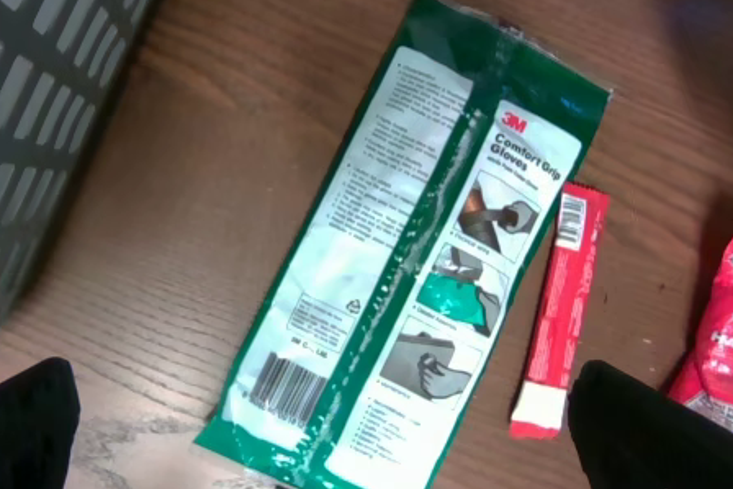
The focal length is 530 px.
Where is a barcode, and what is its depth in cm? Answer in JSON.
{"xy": [288, 388], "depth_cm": 30.1}
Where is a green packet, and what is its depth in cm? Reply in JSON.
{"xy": [357, 367], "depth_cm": 30.5}
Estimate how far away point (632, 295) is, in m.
0.332
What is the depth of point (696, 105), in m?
0.341
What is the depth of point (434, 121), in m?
0.314
